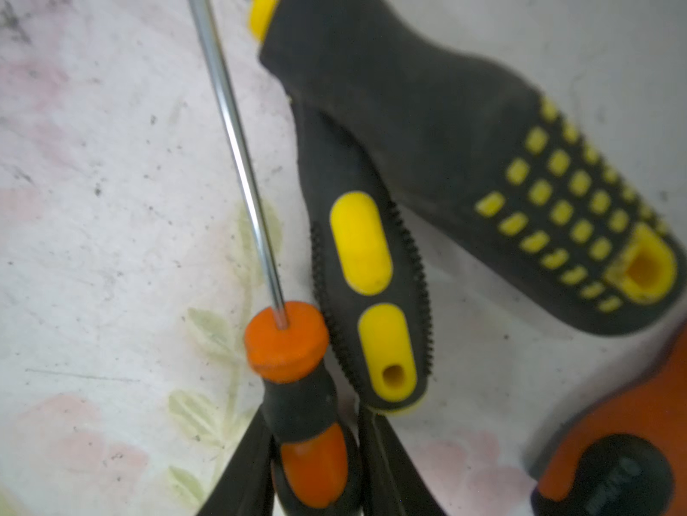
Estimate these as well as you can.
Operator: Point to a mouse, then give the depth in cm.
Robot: Not in view
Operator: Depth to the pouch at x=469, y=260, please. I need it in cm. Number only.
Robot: No pouch in this image
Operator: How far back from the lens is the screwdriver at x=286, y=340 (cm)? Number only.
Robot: 6.3
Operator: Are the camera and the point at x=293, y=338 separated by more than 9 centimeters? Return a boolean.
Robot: False
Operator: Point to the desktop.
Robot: x=62, y=224
